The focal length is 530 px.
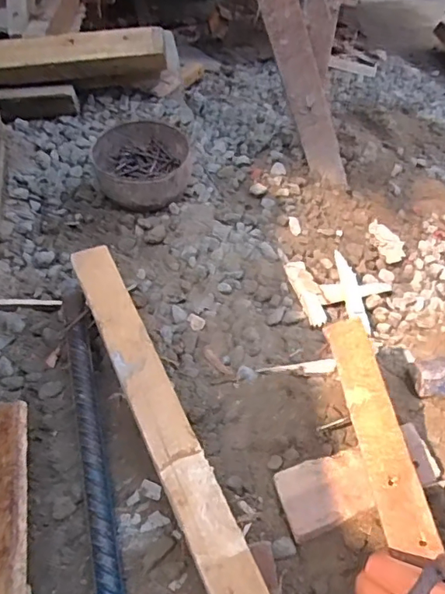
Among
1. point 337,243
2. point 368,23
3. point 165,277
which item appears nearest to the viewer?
point 165,277

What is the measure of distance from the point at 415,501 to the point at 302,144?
0.64 meters

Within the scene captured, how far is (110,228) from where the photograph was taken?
2.519ft

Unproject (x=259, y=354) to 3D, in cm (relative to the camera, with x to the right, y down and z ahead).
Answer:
(4.4, 6.9, 62.6)

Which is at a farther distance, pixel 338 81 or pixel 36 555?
pixel 338 81

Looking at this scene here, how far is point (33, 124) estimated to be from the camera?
93.5 cm

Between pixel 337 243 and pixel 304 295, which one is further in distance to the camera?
pixel 337 243

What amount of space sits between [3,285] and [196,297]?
9.49 inches

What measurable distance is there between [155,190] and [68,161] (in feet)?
0.73

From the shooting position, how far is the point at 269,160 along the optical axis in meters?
0.89

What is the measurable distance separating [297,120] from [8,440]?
2.152 feet

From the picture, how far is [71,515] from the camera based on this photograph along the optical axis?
0.48 meters

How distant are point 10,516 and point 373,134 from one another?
1006 millimetres

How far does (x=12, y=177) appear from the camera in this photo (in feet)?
2.75

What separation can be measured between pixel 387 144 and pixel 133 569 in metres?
0.96

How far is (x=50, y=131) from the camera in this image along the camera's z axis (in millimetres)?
927

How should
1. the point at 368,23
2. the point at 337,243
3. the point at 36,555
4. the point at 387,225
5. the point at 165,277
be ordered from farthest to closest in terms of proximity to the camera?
1. the point at 368,23
2. the point at 387,225
3. the point at 337,243
4. the point at 165,277
5. the point at 36,555

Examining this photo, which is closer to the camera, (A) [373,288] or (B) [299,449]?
(B) [299,449]

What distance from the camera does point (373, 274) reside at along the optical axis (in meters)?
0.81

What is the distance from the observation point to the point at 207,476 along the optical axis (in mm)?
432

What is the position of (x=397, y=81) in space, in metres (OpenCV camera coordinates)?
(0.595, -0.730, 1.817)

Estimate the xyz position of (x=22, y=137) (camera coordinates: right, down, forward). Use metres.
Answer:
(-0.334, -0.265, 0.911)

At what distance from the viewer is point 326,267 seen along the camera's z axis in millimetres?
779
